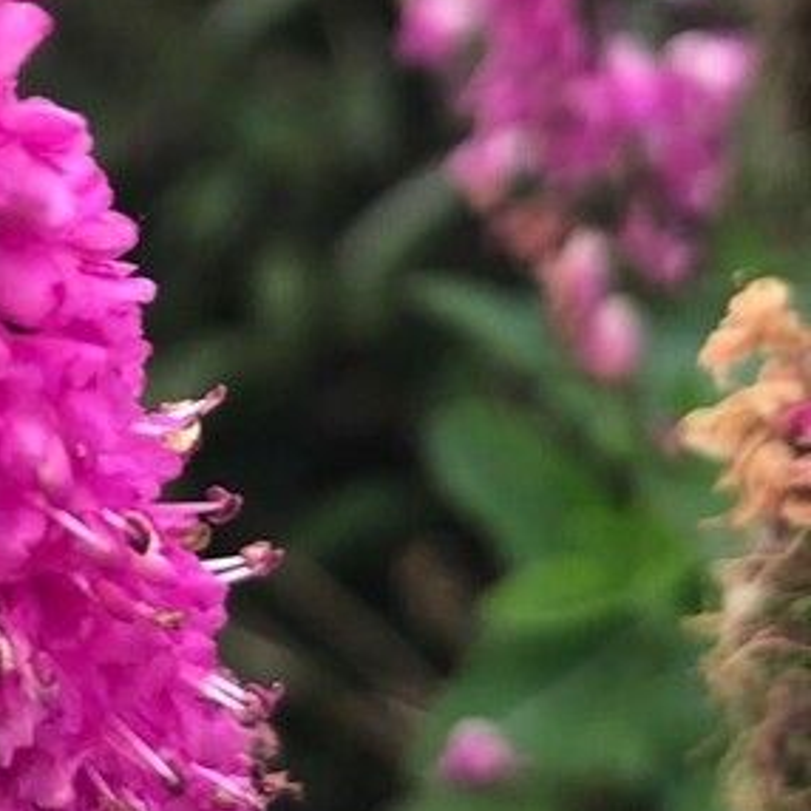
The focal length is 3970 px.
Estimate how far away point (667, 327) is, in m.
0.31
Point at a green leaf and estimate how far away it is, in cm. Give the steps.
Location: (511, 477)
Edges: (435, 415), (571, 526)
Size in the image = √((571 − 435)² + (526 − 415)²) = 176 px
Actual size ≈ 1.4 cm
Depth = focal length × actual size / size in the image = 3970 × 1.4 / 176 = 31.6 cm
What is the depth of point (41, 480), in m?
0.21
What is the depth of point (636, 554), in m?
0.30
